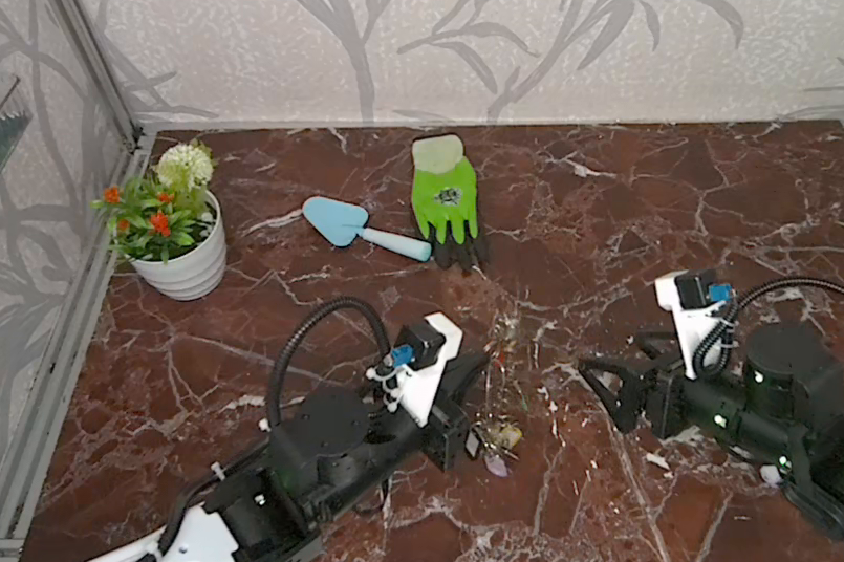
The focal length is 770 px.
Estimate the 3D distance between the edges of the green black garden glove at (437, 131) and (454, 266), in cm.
23.4
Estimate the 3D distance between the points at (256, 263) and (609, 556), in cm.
58.5
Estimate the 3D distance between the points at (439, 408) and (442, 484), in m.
0.264
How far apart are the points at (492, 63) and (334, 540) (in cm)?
69.9
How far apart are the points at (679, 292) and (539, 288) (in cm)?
37.4
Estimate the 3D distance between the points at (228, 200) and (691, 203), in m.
0.685
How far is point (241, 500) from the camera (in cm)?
60.1
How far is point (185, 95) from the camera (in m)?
1.227
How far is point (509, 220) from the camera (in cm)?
111.9
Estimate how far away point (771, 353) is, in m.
0.594
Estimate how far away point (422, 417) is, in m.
0.658
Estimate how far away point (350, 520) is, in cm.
85.1
